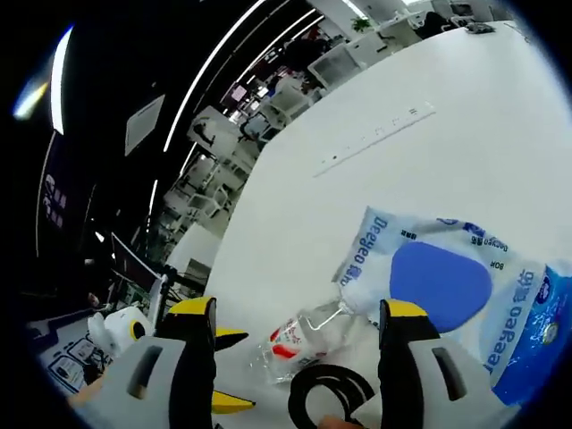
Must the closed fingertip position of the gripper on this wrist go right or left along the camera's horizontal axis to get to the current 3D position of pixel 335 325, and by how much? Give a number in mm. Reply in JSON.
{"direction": "right", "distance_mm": 36}

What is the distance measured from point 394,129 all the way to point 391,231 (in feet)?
0.72

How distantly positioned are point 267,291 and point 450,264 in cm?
28.5

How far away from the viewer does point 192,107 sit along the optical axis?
4.22 metres

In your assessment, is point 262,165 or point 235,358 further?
point 262,165

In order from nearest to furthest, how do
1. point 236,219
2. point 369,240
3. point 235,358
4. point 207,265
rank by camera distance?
point 369,240 → point 235,358 → point 236,219 → point 207,265

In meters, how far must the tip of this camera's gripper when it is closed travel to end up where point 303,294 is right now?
0.14

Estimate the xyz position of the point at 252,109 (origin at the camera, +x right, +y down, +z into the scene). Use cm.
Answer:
(-80.6, -207.0, 308.8)

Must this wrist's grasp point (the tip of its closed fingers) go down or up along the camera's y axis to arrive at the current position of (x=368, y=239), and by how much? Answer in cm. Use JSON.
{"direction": "up", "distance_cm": 3.1}

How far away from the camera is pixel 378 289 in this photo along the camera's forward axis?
17.3 centimetres

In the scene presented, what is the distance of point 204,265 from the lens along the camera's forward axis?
183.2 centimetres

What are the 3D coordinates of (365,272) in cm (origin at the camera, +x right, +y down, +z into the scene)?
(7.9, 6.0, 19.4)

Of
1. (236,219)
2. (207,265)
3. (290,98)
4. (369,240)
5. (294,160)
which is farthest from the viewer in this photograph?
(290,98)

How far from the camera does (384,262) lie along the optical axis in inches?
7.20

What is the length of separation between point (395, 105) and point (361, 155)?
0.549 feet

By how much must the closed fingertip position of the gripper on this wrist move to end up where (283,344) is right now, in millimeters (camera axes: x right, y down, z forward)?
(-23, 71, 32)

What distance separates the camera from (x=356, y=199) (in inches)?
10.96

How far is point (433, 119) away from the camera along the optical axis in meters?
0.22

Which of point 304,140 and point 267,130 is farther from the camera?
point 267,130

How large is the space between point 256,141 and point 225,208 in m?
1.34

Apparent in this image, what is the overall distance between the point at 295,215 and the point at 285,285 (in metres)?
0.15

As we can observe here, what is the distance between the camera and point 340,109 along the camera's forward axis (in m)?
0.53

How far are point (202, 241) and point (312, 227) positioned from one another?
186.8 centimetres

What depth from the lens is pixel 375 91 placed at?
1.378 feet

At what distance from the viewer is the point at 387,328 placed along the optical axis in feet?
0.24

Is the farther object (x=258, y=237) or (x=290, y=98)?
(x=290, y=98)

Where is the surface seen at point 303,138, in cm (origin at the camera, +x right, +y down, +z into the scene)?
(2.9, -27.3, 60.8)
